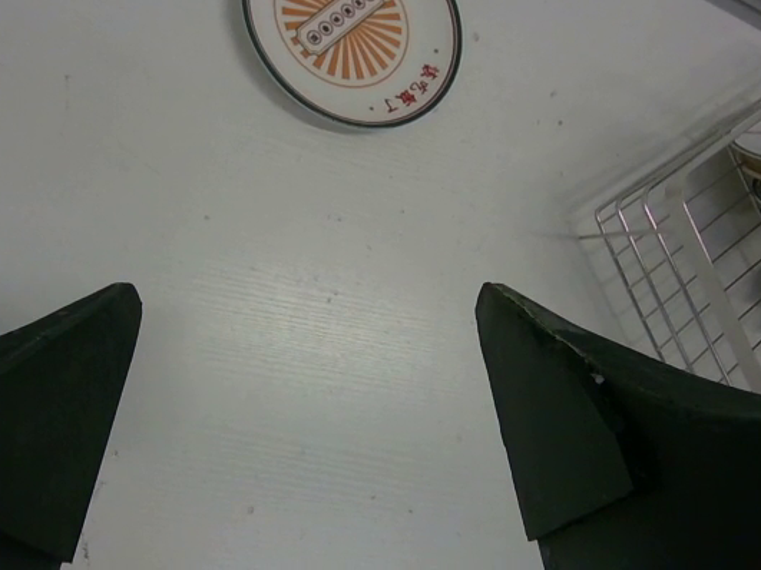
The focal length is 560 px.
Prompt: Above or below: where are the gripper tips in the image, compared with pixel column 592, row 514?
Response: In the image, the gripper tips are above pixel column 592, row 514.

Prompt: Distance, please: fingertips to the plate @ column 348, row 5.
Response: Distance is 0.320 meters.

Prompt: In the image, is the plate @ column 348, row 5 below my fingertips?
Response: No.

